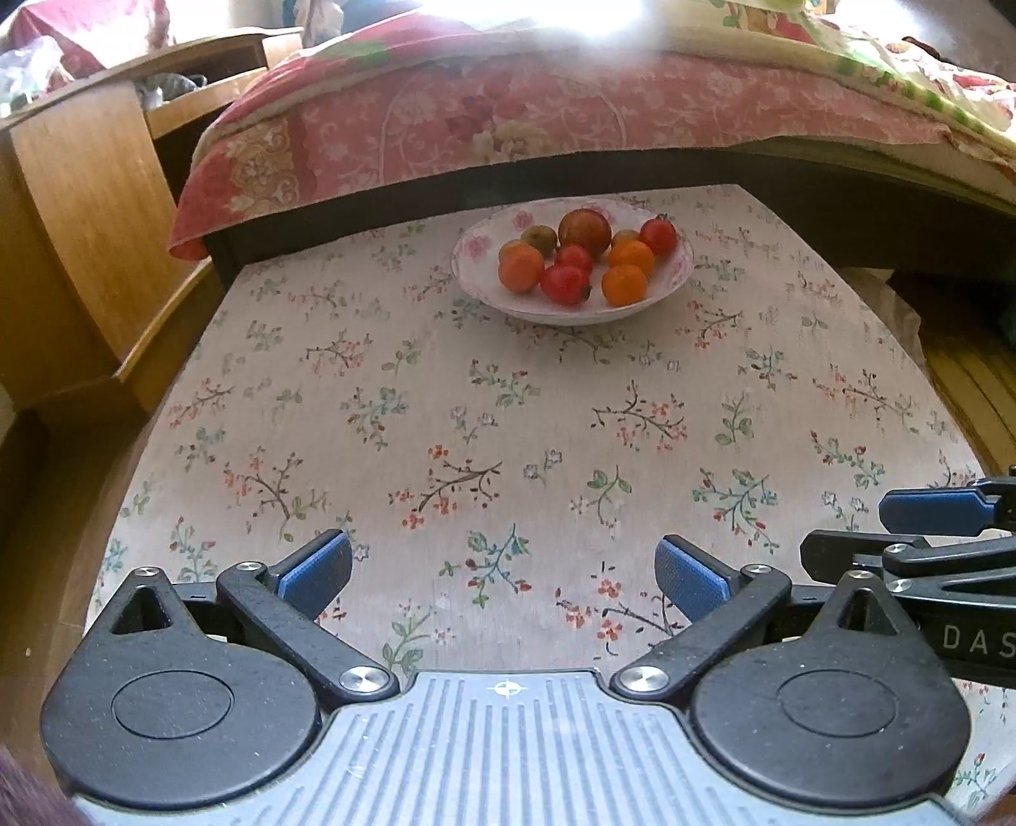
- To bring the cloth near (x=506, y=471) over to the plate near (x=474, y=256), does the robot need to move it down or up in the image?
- Up.
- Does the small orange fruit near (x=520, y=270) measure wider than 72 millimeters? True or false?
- False.
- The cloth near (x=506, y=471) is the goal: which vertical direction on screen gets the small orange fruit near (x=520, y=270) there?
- Down.
